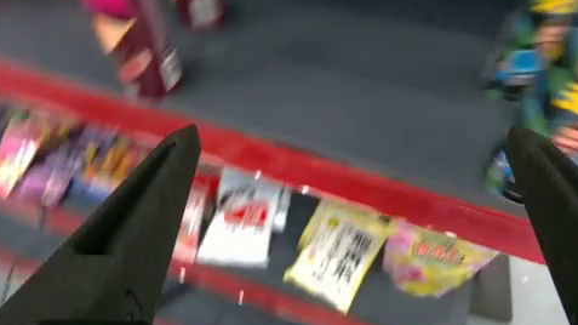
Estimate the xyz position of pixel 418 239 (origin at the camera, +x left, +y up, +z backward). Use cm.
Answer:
(-22.1, -13.0, -65.3)

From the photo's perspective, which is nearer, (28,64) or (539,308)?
(28,64)

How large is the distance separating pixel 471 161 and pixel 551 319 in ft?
4.02

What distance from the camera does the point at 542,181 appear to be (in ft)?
0.32

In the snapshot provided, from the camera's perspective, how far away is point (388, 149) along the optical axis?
40.7cm

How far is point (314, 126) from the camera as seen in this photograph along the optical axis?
43.0cm

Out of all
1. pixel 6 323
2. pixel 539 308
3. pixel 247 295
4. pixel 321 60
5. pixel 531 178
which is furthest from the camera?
pixel 539 308

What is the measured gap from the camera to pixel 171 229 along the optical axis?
0.11m

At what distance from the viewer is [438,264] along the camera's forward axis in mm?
686

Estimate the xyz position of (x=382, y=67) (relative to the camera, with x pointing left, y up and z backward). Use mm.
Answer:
(-121, 122, -494)

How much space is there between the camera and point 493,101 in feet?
1.48

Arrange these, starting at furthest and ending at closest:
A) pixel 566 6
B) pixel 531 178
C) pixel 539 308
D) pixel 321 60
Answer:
1. pixel 539 308
2. pixel 321 60
3. pixel 566 6
4. pixel 531 178

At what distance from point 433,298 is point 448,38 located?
0.52 meters

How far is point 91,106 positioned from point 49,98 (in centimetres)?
6.8

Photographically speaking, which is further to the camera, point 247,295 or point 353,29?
point 247,295

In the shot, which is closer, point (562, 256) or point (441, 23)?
point (562, 256)

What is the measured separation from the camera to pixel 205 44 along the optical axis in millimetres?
531

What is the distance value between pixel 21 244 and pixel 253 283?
0.86m

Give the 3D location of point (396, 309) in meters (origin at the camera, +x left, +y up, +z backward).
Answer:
(-0.211, -0.286, -0.754)

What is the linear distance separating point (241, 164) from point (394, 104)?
188mm

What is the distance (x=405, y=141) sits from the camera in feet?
1.36

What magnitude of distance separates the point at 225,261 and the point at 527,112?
0.63 metres

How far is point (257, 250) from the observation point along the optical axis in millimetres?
794
